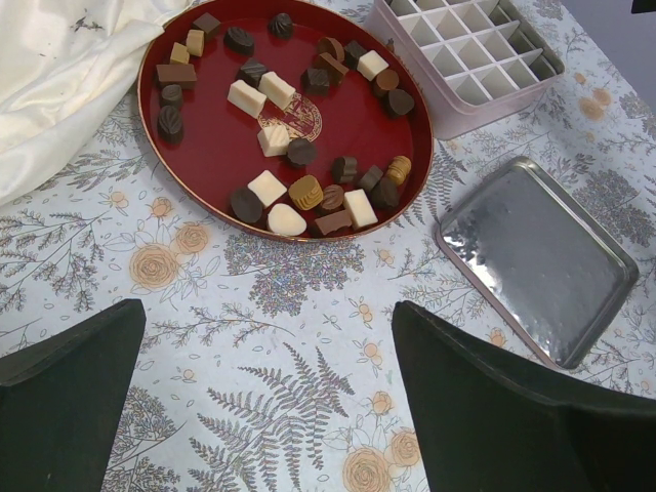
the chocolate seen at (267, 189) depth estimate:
40 centimetres
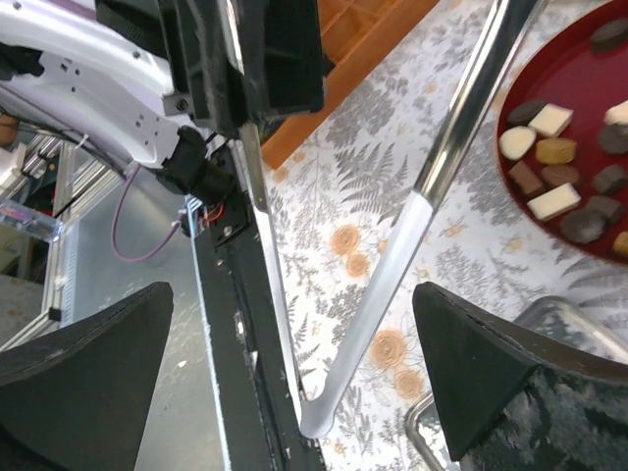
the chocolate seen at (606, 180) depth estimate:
36 centimetres
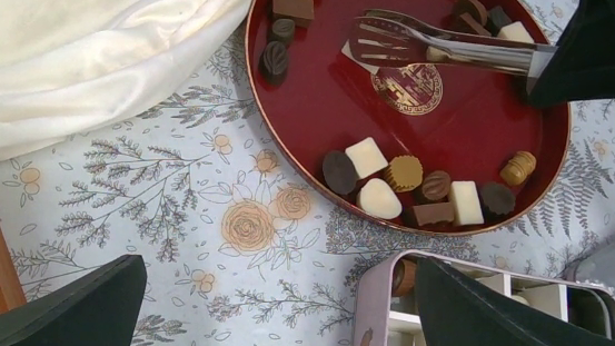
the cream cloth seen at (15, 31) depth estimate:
33 centimetres
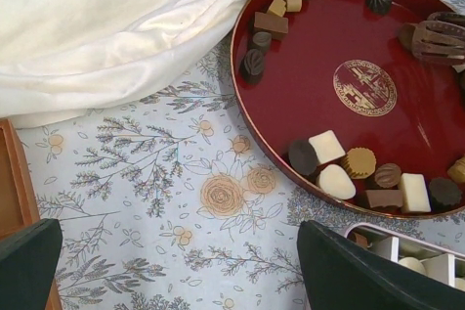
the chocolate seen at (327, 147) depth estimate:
38 centimetres
